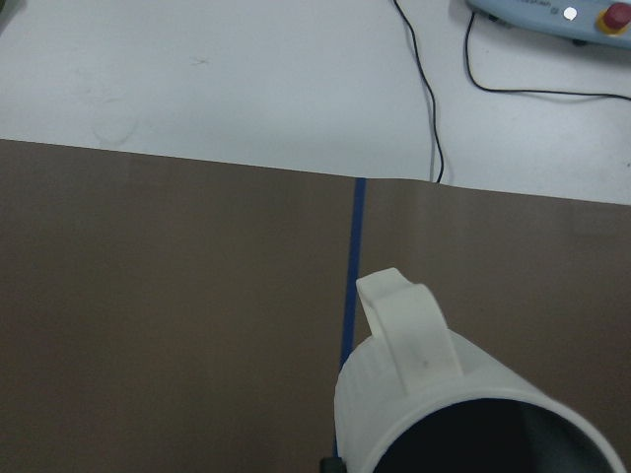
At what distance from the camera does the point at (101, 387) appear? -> Approx. 42.3 centimetres
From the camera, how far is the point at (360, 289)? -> Approx. 17.4 centimetres
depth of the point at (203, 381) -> Approx. 42.1 centimetres
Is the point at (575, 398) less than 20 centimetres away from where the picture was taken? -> Nope
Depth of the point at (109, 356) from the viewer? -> Approx. 42.8 centimetres
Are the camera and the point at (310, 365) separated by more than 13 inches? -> Yep
